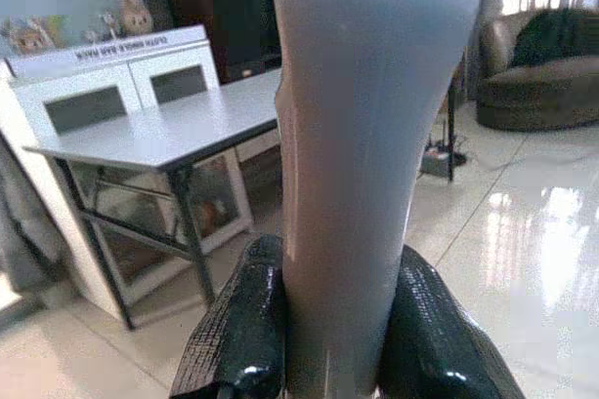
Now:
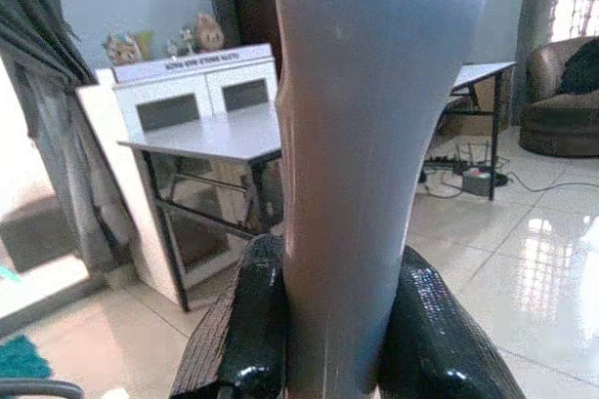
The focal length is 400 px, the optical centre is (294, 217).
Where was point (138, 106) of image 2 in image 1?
[48, 104]
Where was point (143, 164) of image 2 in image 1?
[59, 171]
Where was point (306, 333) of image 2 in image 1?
on the gripper
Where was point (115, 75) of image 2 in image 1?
[11, 69]
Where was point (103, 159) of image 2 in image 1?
[17, 165]
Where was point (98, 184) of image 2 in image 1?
[14, 196]
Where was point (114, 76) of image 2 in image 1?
[10, 70]
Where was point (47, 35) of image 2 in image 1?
out of view
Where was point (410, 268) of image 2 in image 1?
on the gripper
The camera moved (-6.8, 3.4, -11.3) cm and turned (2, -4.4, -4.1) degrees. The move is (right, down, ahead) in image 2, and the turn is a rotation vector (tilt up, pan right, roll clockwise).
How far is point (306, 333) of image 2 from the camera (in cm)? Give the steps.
Same point in image 1: it moves with the camera, so can't triangulate
Depth by eye ≈ 7.0 cm
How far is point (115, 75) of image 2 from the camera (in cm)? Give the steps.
Same point in image 1: (11, 69)
Lens distortion: small
Corrected for the turn = (11, 69) rotated by (-2, 4.4, 4.1) degrees = (68, 74)
Shift in x = 68 − 115 = -47 px
Pixels from centre = 68 − 294 = -226 px
Depth = (focal length × move right − pixels from centre × move ahead) / shift = (400 × (-6.8) − (-226) × (-11.3)) / (-47) = (-2720 − 2553.8) / (-47) = -5273.8 / (-47) = 112.2 cm
